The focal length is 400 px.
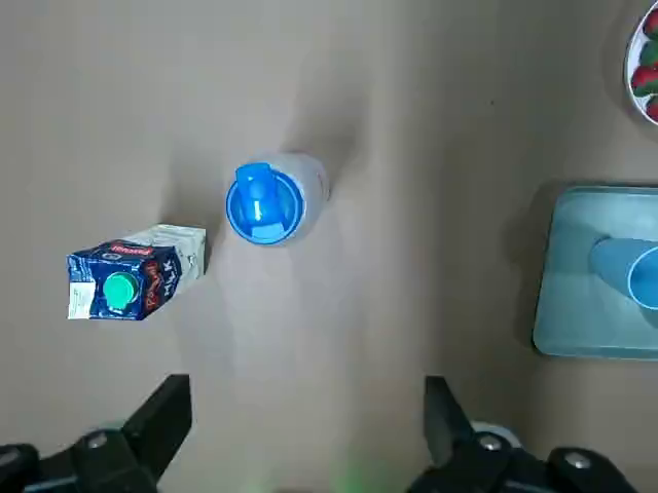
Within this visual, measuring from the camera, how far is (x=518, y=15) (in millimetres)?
503

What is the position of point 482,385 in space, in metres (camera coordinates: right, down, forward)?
(0.239, 0.210, 0.625)

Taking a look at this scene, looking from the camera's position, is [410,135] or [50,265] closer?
[410,135]

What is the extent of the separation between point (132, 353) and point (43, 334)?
0.475 feet

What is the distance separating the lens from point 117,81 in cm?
53.9

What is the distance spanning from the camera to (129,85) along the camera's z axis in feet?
1.770

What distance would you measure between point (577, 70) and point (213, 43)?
0.478 meters

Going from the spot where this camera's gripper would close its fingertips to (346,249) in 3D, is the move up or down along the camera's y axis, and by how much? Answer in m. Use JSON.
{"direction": "up", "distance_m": 0.055}

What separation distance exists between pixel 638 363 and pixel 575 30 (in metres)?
0.493

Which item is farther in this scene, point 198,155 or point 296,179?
point 198,155

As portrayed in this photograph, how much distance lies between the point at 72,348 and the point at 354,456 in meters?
0.493

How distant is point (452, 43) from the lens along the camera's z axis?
513 millimetres

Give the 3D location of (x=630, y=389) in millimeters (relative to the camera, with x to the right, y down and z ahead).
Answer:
(468, 215, 617)

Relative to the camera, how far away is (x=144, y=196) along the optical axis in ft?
1.886

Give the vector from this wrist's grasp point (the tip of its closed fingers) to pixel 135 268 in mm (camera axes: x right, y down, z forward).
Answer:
(-189, -34, 245)

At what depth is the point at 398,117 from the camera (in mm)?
537

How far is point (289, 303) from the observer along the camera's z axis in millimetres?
605

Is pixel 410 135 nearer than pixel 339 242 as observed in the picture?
Yes

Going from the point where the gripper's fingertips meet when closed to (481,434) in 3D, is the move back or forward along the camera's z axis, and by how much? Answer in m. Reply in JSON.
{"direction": "back", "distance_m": 0.055}

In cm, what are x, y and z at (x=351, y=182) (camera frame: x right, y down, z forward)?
(2.8, -9.8, 55.9)

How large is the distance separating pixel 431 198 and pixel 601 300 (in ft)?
0.972

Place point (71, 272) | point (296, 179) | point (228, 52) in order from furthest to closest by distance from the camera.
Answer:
point (228, 52) → point (71, 272) → point (296, 179)

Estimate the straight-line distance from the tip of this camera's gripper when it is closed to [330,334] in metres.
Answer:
0.464

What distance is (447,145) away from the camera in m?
0.543

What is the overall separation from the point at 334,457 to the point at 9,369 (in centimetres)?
55.5

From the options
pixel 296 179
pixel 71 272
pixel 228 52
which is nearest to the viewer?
pixel 296 179

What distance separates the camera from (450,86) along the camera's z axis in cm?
52.5
